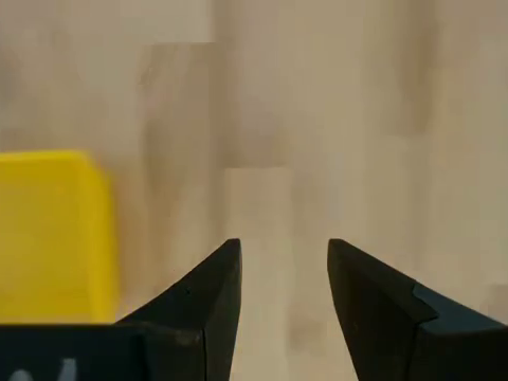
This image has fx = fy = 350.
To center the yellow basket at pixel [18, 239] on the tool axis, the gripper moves 6.5 inches to the left and 2.0 inches down.
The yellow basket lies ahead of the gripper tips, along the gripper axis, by 3.9 inches.
